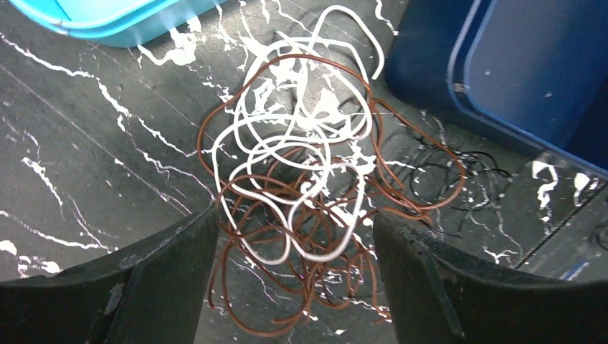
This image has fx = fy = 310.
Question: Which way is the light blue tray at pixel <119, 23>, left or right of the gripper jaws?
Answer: left

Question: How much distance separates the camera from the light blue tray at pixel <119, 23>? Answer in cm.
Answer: 9.6 centimeters

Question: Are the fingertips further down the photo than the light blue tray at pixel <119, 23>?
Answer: yes

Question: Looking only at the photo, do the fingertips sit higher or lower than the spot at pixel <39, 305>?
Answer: higher

